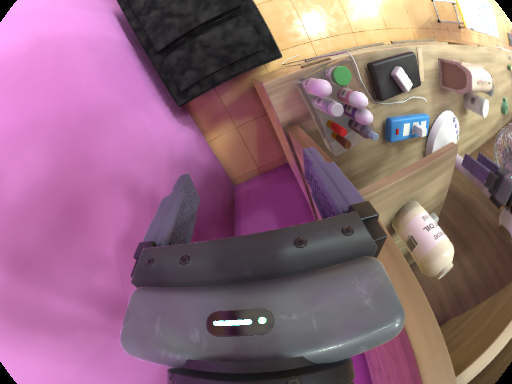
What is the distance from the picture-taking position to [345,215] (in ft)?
0.214

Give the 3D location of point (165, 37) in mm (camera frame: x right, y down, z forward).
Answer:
(-345, -588, 469)

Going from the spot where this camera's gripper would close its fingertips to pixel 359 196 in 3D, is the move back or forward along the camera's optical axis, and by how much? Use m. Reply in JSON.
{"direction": "back", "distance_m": 0.068}

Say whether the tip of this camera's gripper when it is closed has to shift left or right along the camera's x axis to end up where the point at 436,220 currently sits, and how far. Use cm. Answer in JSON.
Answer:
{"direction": "right", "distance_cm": 39.8}

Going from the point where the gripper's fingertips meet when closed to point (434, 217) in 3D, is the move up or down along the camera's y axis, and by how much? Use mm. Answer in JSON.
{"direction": "down", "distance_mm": 69}

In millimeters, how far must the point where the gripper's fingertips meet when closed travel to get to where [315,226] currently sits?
96

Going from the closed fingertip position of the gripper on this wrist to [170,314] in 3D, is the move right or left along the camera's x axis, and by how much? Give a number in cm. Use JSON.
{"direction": "left", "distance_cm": 2.0}

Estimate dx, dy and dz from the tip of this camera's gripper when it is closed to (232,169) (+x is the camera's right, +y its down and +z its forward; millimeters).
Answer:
(-151, -137, 1077)

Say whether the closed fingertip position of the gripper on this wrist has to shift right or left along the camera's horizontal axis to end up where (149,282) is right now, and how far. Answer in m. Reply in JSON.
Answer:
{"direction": "left", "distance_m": 0.034}

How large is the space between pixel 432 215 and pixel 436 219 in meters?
0.014

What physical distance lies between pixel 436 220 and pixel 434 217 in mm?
11

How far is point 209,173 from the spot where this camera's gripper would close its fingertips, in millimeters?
840

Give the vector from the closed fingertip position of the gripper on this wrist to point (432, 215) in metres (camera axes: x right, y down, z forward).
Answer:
(0.388, 0.065, 0.115)

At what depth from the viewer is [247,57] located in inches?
22.26

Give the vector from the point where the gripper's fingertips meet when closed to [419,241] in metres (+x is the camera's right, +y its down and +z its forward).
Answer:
(0.250, 0.088, 0.039)

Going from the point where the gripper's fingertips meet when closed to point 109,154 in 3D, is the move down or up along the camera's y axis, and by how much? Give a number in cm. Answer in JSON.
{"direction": "up", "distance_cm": 8.0}

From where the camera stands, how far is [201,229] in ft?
2.184

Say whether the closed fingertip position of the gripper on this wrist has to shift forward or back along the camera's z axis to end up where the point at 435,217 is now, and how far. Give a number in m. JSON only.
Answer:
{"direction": "forward", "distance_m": 0.107}

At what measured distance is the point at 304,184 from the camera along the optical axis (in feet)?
1.756
